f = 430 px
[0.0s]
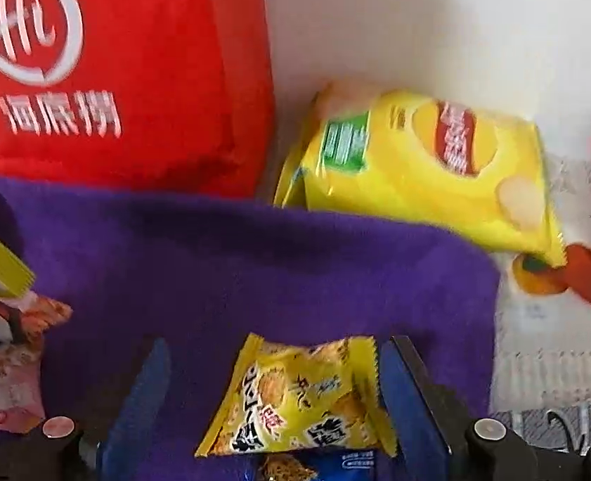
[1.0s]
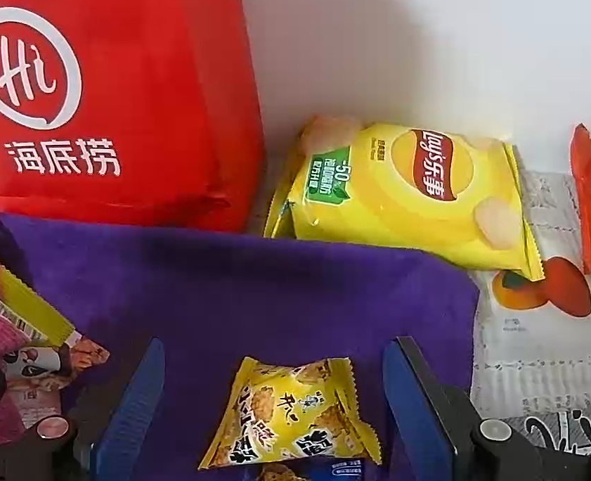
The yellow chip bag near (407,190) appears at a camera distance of 0.274 metres.
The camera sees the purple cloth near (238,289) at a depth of 0.269 metres.
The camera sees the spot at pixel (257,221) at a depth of 0.301 metres.
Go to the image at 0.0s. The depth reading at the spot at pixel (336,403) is 0.158 metres.
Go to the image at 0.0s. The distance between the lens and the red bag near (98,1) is 0.160 metres.
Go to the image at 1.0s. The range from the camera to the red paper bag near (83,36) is 0.176 metres.
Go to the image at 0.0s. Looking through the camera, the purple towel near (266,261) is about 0.248 metres away.
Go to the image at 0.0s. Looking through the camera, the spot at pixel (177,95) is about 0.200 metres away.
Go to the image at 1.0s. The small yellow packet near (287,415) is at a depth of 0.174 metres.
